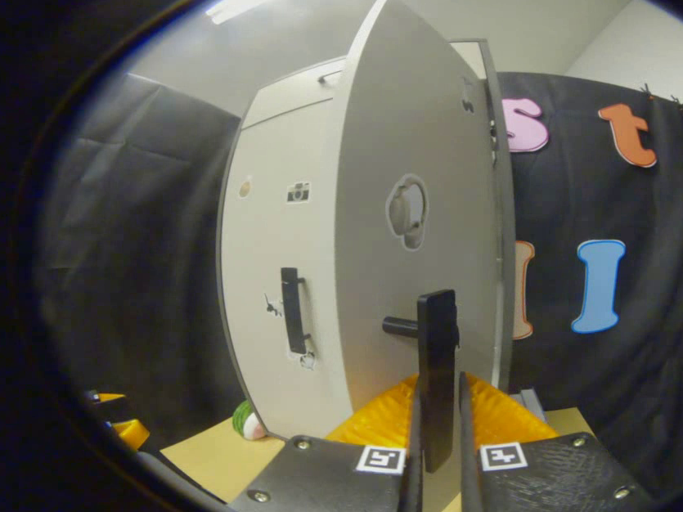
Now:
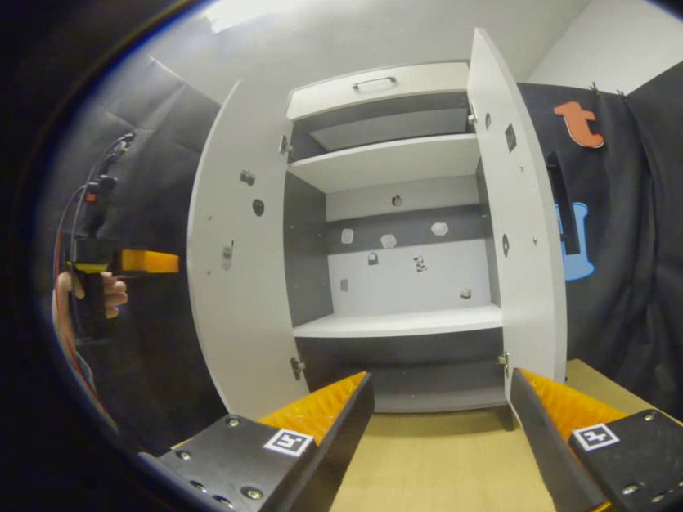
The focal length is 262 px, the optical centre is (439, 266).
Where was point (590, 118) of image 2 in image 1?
[641, 127]
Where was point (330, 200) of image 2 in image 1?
hidden
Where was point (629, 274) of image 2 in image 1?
[656, 327]
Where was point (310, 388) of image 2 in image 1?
hidden
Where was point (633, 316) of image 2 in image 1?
[648, 371]
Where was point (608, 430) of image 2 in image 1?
on the gripper
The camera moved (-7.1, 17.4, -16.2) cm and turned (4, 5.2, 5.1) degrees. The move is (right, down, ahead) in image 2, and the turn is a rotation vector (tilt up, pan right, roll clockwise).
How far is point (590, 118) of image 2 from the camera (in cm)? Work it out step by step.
Same point in image 1: (641, 127)
Lens distortion: too large to triangulate
Estimated depth ≈ 80.1 cm
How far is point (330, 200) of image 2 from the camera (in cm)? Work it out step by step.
Same point in image 1: hidden, so can't triangulate
Estimated depth ≈ 79.4 cm
